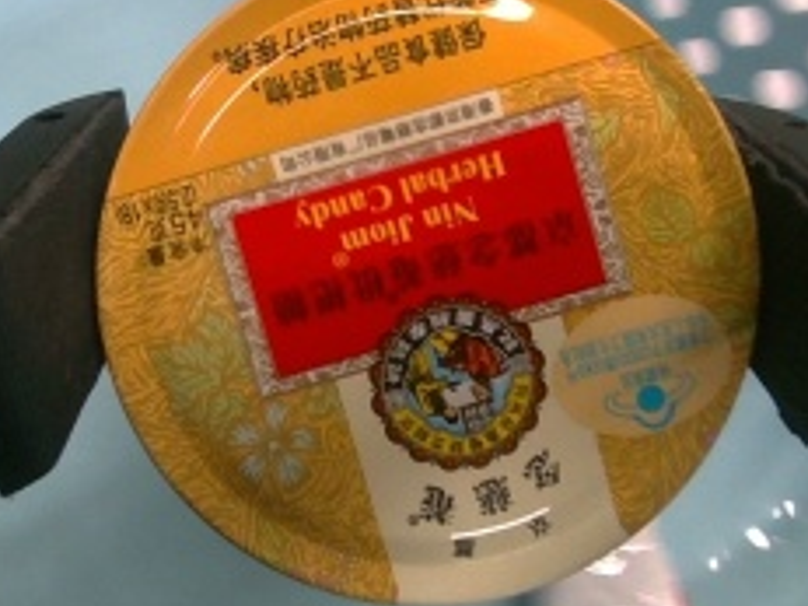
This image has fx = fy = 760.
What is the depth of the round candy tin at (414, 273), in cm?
7.5
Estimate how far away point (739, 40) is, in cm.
16.1
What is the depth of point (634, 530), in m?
0.074
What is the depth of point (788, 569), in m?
0.172
